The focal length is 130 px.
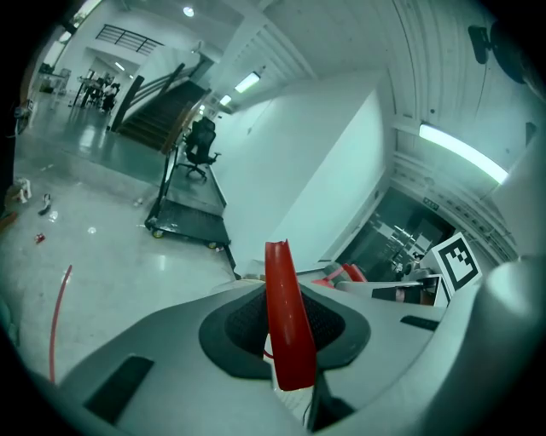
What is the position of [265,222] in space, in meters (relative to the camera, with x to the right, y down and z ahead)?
(-0.106, 0.042, 1.186)

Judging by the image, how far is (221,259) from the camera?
1364 millimetres

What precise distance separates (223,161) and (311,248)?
96.58 inches

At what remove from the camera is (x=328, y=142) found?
3.175 ft

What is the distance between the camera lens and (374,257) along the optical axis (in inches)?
100.81

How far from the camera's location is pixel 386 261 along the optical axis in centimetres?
239.1

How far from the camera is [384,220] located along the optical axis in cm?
258.3

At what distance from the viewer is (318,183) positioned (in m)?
1.062

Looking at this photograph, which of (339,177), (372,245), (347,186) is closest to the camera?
(339,177)

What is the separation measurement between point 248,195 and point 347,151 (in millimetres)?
1157

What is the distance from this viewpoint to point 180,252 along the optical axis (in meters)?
1.068

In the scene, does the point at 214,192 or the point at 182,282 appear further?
the point at 214,192

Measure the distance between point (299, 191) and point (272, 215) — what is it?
1.055 ft

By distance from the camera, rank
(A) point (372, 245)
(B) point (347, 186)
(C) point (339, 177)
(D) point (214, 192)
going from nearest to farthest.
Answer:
1. (C) point (339, 177)
2. (B) point (347, 186)
3. (D) point (214, 192)
4. (A) point (372, 245)

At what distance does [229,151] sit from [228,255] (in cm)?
219.5

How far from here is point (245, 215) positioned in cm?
143.5

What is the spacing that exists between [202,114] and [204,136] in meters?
5.569

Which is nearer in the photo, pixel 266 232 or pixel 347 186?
pixel 266 232

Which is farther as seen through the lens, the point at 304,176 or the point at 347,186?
the point at 347,186

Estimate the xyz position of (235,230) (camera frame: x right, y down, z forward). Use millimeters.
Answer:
(-486, 145, 1477)

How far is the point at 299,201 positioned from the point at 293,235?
38.7 centimetres

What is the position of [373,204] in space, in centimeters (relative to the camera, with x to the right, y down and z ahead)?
(210.0, -29.3, 244.4)

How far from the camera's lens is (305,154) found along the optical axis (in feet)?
3.582
